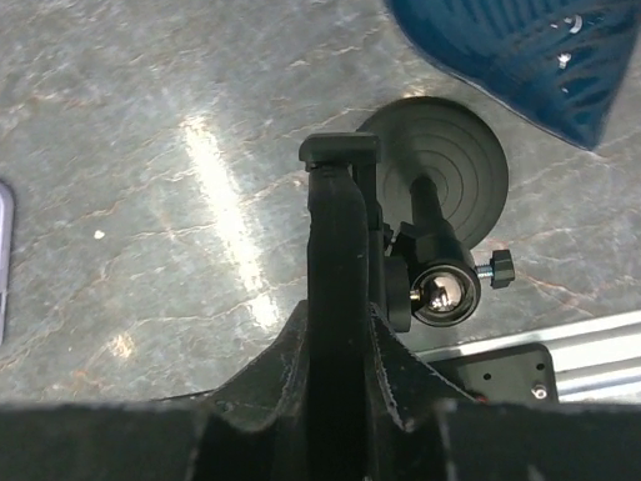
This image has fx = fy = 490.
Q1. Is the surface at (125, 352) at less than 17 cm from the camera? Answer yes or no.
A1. no

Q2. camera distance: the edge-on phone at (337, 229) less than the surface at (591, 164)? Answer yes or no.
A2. yes

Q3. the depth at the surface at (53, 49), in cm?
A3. roughly 33.2 cm

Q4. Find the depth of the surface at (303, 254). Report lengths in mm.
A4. roughly 362 mm

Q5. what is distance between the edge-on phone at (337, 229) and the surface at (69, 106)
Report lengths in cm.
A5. roughly 30.9 cm

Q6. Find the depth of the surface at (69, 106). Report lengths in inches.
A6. roughly 13.5 in

